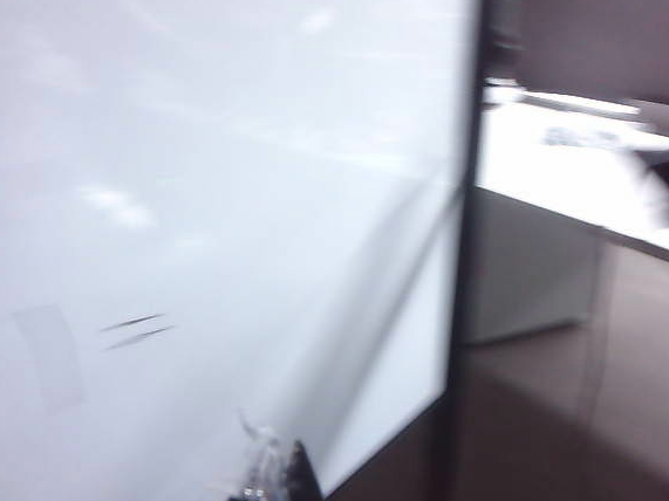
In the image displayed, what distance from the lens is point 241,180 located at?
0.361 metres

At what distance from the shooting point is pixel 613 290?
2113 millimetres

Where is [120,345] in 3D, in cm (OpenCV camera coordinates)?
(-13.4, 6.0, 33.3)

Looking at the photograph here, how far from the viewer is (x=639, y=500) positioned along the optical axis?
132.5 centimetres

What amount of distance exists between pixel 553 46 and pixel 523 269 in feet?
2.239

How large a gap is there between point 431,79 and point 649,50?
1.246 m

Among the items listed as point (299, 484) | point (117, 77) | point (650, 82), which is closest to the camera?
point (299, 484)

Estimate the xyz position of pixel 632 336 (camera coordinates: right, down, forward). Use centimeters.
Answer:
(103.7, 30.0, 186.5)

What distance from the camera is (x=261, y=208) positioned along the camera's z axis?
1.251 ft

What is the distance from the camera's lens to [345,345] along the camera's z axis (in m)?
0.514

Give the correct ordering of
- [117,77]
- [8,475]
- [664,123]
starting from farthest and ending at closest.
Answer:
[664,123] > [8,475] > [117,77]

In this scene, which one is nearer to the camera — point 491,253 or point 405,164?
point 405,164

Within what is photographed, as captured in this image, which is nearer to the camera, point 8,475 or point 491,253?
point 8,475

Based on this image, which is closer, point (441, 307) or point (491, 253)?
point (441, 307)

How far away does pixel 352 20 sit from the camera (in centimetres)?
38.8

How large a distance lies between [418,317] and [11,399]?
41.3cm

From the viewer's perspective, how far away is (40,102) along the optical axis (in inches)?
10.16

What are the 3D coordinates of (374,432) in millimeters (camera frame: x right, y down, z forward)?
(46, 210, 615)

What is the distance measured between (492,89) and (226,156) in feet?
0.998

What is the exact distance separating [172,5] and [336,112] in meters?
0.148

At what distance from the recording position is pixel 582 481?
1382 millimetres

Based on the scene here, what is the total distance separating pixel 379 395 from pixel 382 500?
0.894 meters

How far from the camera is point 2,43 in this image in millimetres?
240
